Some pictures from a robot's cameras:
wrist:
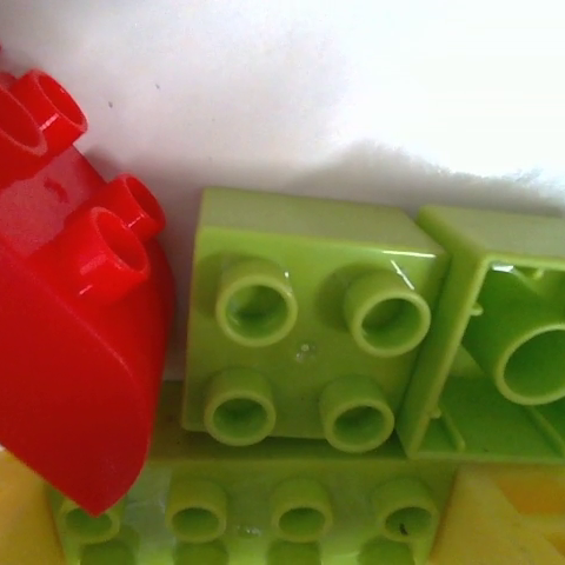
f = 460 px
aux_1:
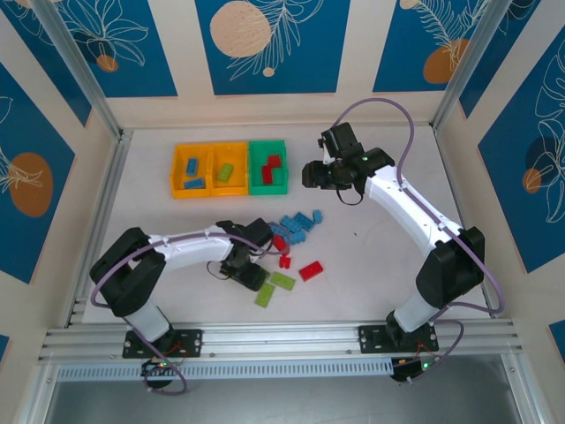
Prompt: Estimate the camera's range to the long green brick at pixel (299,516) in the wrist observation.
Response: 0.07 m.

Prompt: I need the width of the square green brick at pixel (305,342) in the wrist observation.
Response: 0.03 m.

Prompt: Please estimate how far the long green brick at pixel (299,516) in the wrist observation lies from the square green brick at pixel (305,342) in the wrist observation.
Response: 0.03 m.

